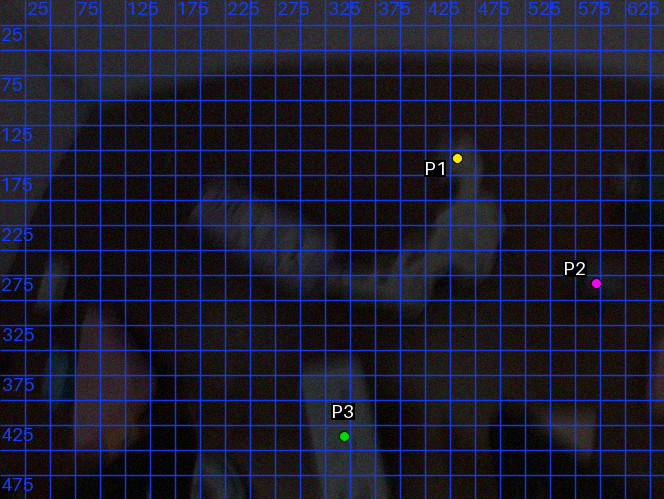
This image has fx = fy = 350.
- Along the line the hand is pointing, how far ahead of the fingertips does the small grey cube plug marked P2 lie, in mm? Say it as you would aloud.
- one hundred twenty-one millimetres
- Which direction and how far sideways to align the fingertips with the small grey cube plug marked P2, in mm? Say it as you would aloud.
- one hundred ninety-one millimetres right
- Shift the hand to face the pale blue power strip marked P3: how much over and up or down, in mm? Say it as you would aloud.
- three millimetres right; one hundred sixteen millimetres down
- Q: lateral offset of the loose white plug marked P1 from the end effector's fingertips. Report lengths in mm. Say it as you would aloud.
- ninety-five millimetres right
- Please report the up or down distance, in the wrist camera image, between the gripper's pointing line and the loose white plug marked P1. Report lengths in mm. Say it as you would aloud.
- forty-five millimetres up
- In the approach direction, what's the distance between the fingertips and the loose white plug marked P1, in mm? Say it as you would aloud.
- two hundred thirteen millimetres
